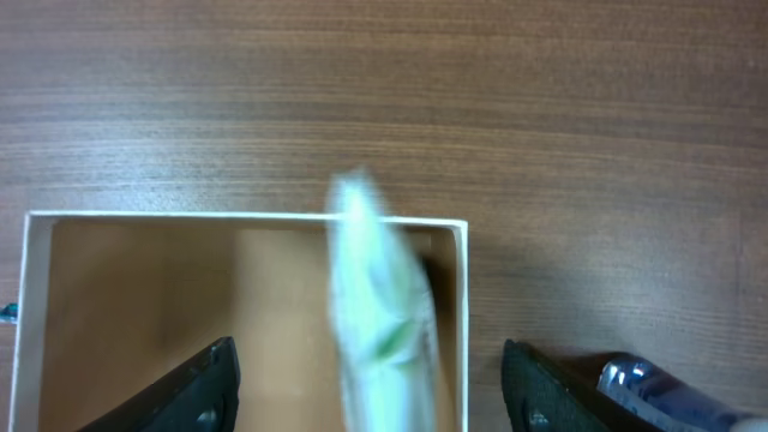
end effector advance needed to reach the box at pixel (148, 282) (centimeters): 13.5
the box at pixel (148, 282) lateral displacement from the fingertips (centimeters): left 15.0
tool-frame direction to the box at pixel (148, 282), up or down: down
